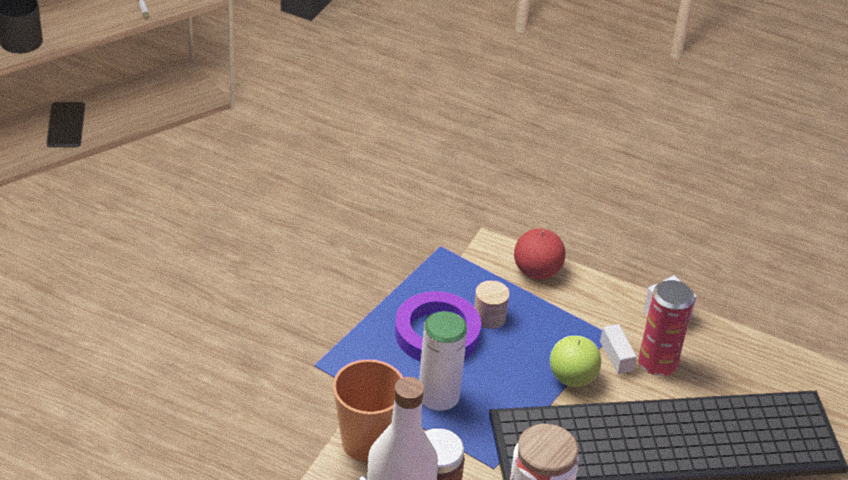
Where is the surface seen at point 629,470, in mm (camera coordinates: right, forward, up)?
(252, 1974, -283)

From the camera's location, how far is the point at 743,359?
7.060 feet

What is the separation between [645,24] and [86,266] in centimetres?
154.5

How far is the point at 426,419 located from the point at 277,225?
53.77 inches

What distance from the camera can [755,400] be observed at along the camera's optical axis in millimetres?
2072

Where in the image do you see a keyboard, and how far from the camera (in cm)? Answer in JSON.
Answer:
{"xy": [686, 437], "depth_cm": 201.9}

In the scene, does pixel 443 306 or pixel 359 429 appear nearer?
pixel 359 429

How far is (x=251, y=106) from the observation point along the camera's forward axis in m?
3.63

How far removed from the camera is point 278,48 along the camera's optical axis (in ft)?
12.45

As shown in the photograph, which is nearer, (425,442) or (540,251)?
(425,442)

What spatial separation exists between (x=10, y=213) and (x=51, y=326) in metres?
0.34

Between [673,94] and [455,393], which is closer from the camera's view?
[455,393]

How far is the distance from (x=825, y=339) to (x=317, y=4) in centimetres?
146.9

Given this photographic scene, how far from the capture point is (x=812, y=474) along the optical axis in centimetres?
200.4

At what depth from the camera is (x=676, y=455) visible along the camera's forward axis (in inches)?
78.58

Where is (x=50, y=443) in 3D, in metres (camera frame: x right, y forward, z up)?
(-0.669, 2.880, -0.364)

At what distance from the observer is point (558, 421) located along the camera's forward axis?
6.656 feet

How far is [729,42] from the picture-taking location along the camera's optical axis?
12.890 feet
